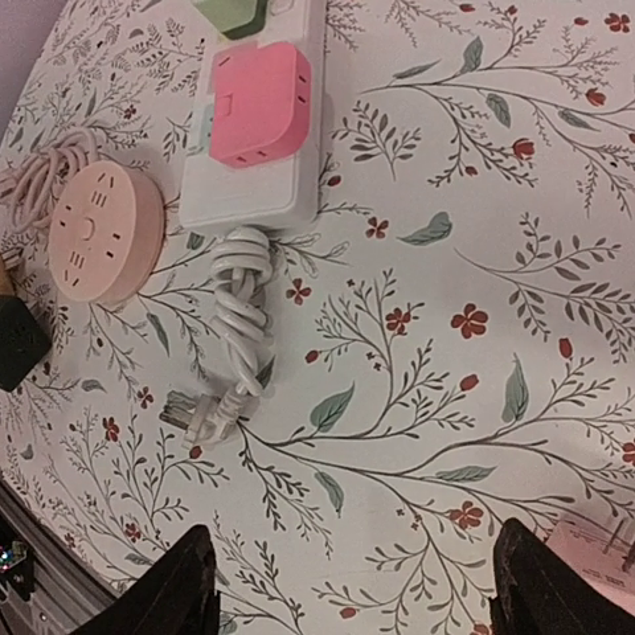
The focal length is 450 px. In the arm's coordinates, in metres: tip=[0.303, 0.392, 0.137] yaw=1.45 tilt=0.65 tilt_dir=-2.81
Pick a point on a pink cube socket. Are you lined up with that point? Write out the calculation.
Pink cube socket: pixel (262, 85)
Spot straight below the gripper: (434, 456)
Error right in the picture ~ -0.067 m
Error up in the picture ~ 0.186 m
Picture right, in the arm's axes = (cos(yaw), sin(yaw)) = (cos(1.45), sin(1.45)) = (0.121, 0.993)
Picture up, in the arm's axes = (-sin(yaw), cos(yaw)) = (-0.993, 0.121)
Move = error right * picture right + error up * picture up = -0.067 * (0.121, 0.993) + 0.186 * (-0.993, 0.121) = (-0.193, -0.044) m
New position = tip + move = (0.303, 0.392) + (-0.193, -0.044) = (0.110, 0.348) m
Distance to move = sqrt((-0.193)**2 + (-0.044)**2) = 0.198 m
Lined up (within 0.02 m)? 0.198 >= 0.02, so no
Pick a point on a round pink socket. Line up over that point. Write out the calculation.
Round pink socket: pixel (106, 230)
Spot straight below the gripper: (434, 456)
Error right in the picture ~ -0.201 m
Error up in the picture ~ 0.138 m
Picture right, in the arm's axes = (cos(yaw), sin(yaw)) = (cos(1.45), sin(1.45)) = (0.121, 0.993)
Picture up, in the arm's axes = (-sin(yaw), cos(yaw)) = (-0.993, 0.121)
Move = error right * picture right + error up * picture up = -0.201 * (0.121, 0.993) + 0.138 * (-0.993, 0.121) = (-0.161, -0.183) m
New position = tip + move = (0.303, 0.392) + (-0.161, -0.183) = (0.142, 0.209) m
Distance to move = sqrt((-0.161)**2 + (-0.183)**2) = 0.244 m
Lined up already (within 0.02 m)? 0.244 >= 0.02, so no
